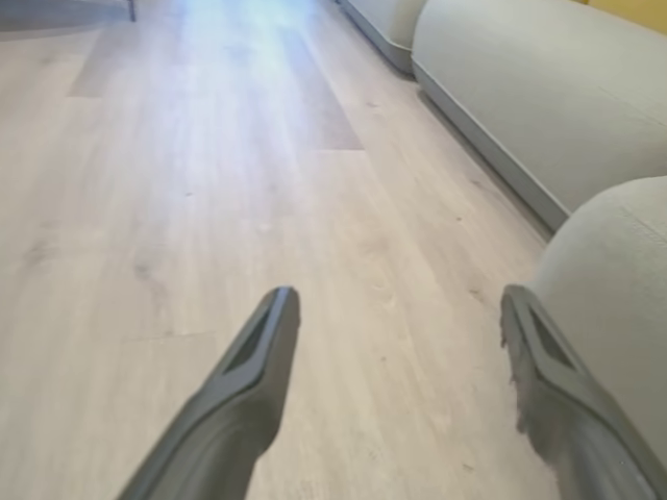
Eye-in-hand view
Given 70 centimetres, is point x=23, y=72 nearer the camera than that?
No.
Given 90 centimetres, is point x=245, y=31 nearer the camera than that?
No.
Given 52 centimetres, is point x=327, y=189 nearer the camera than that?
No.
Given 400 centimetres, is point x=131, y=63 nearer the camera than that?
Yes.
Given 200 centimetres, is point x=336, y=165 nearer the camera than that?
Yes.
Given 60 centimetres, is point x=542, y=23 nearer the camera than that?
No.
